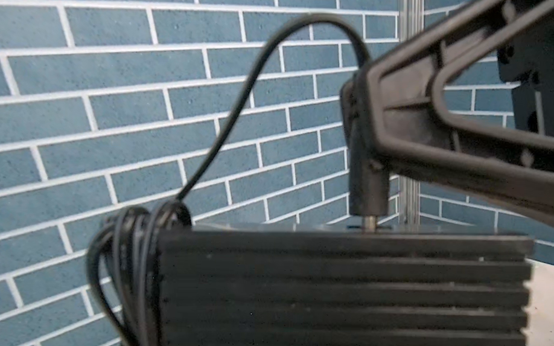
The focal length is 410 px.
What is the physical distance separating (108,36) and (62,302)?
0.295 m

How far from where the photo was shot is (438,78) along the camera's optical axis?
0.075m

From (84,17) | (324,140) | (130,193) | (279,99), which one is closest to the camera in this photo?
(84,17)

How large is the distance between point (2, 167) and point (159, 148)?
0.535ft

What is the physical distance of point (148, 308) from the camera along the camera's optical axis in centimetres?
8.7

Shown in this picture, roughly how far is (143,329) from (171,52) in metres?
0.519

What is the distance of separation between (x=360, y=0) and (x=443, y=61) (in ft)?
2.369

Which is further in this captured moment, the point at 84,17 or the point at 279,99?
the point at 279,99

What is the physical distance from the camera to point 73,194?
51.8 cm

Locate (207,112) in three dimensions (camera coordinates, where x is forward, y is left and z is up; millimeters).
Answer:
(604, 92, 71)

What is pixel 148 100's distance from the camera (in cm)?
55.8

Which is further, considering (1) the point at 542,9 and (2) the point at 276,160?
(2) the point at 276,160

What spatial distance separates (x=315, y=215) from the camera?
0.743 meters

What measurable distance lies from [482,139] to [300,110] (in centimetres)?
62.5

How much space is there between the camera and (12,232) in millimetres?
487

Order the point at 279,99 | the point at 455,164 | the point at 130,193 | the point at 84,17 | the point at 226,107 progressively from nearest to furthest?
the point at 455,164 → the point at 84,17 → the point at 130,193 → the point at 226,107 → the point at 279,99

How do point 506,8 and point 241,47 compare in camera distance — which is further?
point 241,47

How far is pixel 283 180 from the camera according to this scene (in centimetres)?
69.2

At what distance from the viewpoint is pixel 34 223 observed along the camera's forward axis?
1.631 ft

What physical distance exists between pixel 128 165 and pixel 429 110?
51.9cm

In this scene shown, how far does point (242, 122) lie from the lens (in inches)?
25.10

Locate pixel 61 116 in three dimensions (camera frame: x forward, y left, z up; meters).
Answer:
(0.507, 0.232, 0.050)

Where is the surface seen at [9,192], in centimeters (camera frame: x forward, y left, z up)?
(48.4, 28.0, -2.6)
